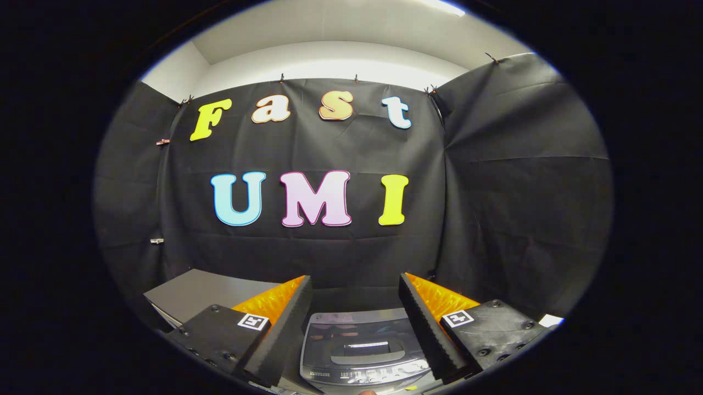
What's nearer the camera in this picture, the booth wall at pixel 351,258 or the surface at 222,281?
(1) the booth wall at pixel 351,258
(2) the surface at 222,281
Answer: (2) the surface at 222,281
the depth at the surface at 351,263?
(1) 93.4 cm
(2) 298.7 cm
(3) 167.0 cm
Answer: (1) 93.4 cm
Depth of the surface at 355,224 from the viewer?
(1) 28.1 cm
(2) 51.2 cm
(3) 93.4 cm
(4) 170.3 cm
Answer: (3) 93.4 cm
